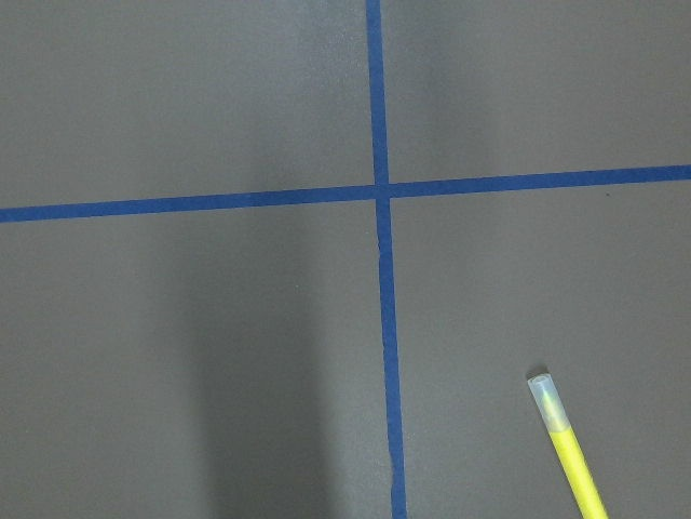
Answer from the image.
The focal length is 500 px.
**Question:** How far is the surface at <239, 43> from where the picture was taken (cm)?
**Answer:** 35.2

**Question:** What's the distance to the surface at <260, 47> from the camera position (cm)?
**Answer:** 35.1

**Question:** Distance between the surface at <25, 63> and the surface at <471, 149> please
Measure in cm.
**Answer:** 32.7

